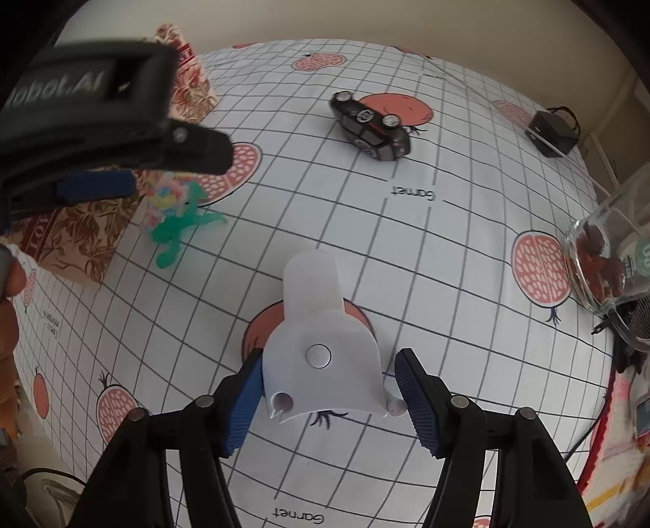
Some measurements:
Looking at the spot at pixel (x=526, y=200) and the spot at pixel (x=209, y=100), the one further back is the spot at pixel (x=209, y=100).
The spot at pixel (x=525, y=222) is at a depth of 0.146 m.
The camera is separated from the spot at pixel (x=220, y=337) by 0.133 m.
